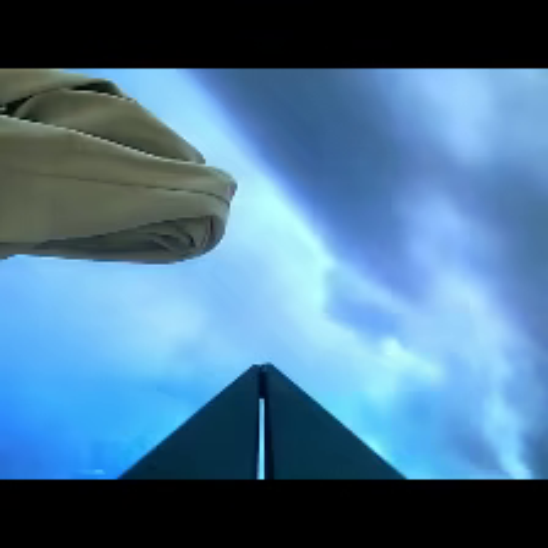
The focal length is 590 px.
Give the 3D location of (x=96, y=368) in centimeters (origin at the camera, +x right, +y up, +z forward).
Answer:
(-12.2, -6.5, 45.0)

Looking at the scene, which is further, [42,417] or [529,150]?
[529,150]

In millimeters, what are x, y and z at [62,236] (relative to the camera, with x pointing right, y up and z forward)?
(-143, 35, 435)

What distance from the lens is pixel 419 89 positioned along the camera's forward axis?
594 millimetres

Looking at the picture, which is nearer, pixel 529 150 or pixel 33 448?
pixel 33 448

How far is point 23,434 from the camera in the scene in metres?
0.426

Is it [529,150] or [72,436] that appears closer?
[72,436]

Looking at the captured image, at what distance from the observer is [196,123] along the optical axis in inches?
20.86

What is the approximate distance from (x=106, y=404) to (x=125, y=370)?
0.096ft

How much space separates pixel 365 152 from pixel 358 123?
0.032m

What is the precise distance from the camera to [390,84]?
0.587m

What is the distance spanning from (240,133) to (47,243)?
0.656 feet

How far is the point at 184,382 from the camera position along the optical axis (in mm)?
461

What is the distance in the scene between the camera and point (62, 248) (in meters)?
0.455

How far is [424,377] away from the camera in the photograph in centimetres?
50.3

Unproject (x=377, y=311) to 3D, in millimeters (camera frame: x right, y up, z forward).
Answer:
(107, -25, 513)

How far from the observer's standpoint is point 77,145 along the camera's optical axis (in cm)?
43.2

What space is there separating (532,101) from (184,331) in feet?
1.457

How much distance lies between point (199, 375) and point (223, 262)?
97 mm

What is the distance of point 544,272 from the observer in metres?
0.560

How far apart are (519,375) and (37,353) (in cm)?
40.8
